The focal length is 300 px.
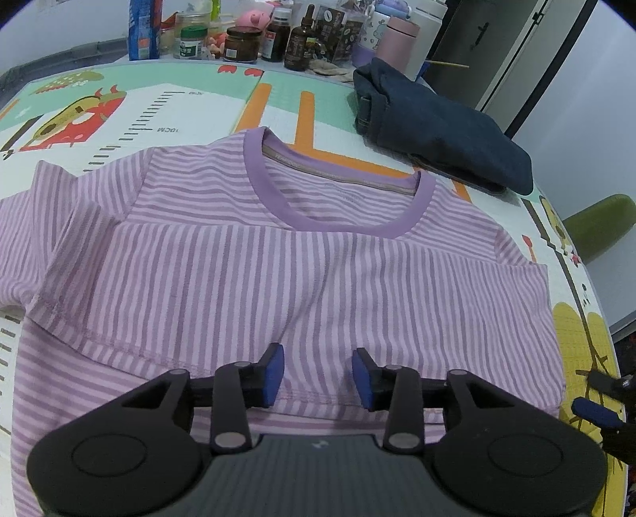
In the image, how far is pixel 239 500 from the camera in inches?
1.61

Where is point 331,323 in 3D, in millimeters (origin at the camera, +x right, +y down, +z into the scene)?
(8, 28, 188)

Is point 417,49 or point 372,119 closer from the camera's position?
point 372,119

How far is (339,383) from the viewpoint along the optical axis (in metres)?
0.17

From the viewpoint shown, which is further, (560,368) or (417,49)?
(417,49)

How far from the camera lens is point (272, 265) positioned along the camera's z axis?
0.650ft

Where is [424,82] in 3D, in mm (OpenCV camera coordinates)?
(297, -554, 661)

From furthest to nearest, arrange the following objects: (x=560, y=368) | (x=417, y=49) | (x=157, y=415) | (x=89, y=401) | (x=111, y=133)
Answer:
(x=417, y=49), (x=111, y=133), (x=560, y=368), (x=89, y=401), (x=157, y=415)

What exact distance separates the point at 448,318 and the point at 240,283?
0.514ft

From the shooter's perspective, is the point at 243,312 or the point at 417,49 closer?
the point at 243,312

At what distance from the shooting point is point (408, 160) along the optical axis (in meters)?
0.36

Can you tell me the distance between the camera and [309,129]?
33.8 centimetres

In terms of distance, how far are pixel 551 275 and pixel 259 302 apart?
0.37 metres

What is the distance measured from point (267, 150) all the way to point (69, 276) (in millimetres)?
199

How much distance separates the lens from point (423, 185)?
276mm

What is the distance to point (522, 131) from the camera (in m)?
1.25

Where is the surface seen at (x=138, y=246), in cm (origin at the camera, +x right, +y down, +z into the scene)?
(-12.3, -2.3, 17.7)

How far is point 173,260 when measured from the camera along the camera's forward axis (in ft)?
0.59

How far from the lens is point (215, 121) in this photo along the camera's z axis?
0.30 m

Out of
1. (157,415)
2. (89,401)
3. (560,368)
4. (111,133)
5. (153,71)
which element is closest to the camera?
(157,415)

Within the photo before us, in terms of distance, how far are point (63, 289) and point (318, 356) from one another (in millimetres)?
164

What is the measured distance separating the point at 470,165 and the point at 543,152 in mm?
1436

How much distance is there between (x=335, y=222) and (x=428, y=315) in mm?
103
